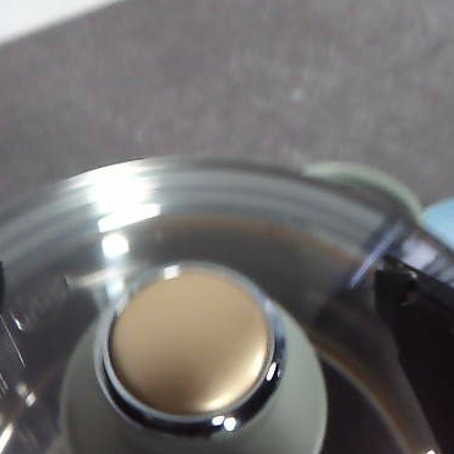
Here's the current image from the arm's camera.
[INFO] distance from fingertips to the lid at (76,244): 13 centimeters
